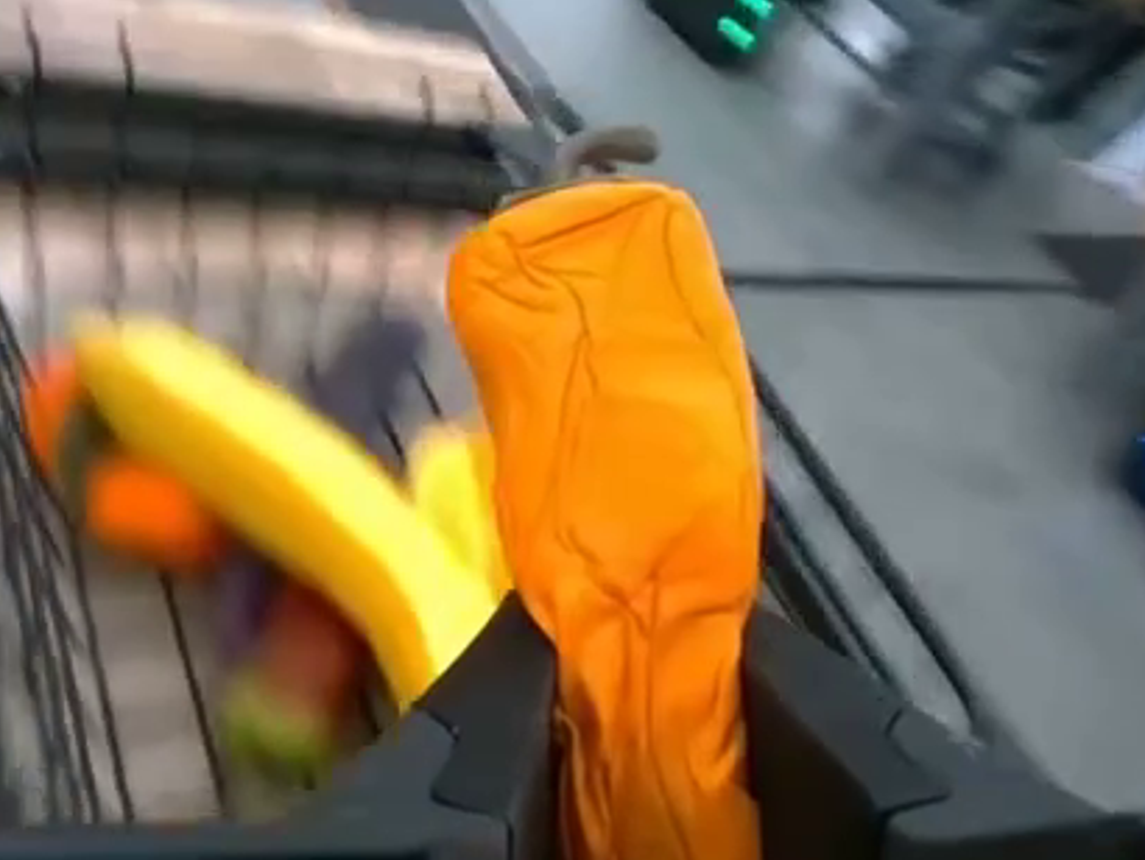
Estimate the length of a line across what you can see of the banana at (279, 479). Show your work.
Actual size ≈ 4.3 cm
Opposite edges: (233, 529), (331, 425)
Size in pixels = √((331 - 233)² + (529 - 425)²) = 143 px
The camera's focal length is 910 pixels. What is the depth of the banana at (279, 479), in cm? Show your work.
Depth = focal length × actual size / size in pixels = 910 × 4.3 / 143 = 27.4 cm
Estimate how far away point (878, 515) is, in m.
1.810
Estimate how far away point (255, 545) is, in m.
0.280
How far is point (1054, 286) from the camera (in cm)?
295.1
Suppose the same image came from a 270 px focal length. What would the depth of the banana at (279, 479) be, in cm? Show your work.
Depth = focal length × actual size / size in pixels = 270 × 4.3 / 143 = 8.1 cm
